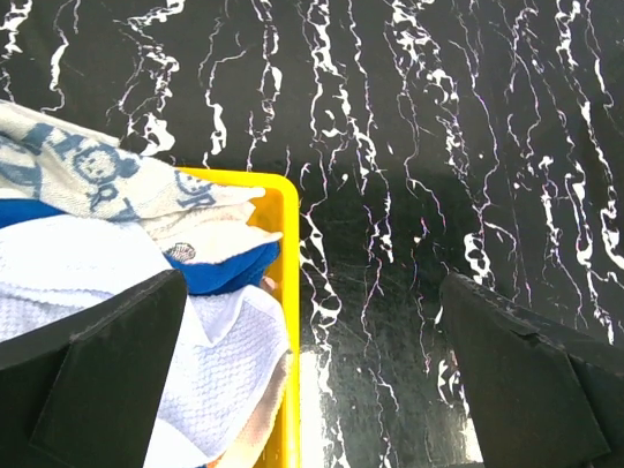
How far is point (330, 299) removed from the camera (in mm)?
391

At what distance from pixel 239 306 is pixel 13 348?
0.236 metres

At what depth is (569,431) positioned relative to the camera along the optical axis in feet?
0.245

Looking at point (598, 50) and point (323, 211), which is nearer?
point (323, 211)

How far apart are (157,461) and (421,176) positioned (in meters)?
0.333

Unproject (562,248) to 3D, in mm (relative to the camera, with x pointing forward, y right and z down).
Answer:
(459, 260, 15)

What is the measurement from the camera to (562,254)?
45.6 centimetres

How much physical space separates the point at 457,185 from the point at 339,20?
219mm

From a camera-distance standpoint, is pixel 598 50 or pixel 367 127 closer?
pixel 367 127

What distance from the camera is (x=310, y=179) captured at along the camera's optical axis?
16.55 inches

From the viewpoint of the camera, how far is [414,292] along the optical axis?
410 mm

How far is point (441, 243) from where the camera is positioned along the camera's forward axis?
430mm

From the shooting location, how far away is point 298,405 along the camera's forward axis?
30.3cm

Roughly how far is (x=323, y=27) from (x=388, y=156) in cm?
16.0

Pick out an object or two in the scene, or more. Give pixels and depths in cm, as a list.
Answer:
- royal blue towel (224,271): 31.9 cm
- white waffle-weave towel (88,265): 27.7 cm

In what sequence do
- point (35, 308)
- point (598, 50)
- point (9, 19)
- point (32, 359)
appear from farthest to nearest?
point (598, 50)
point (9, 19)
point (35, 308)
point (32, 359)

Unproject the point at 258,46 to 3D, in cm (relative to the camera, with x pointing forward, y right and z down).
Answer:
(45.0, -5.3, -18.9)

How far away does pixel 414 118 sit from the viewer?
466 mm
